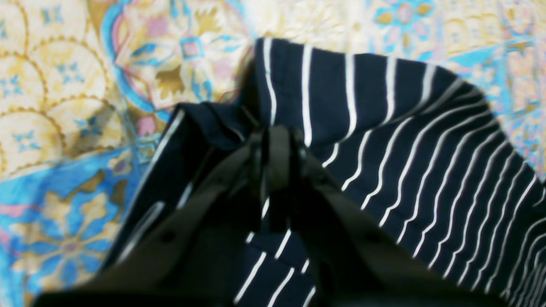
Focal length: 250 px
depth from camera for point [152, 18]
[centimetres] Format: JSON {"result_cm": 13.9}
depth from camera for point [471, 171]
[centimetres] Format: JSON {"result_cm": 24.7}
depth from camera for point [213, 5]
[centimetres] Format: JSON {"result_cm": 15.0}
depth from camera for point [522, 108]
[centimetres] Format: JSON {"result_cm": 28.4}
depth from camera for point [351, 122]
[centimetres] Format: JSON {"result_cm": 17.2}
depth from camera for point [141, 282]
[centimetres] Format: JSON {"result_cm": 5.0}
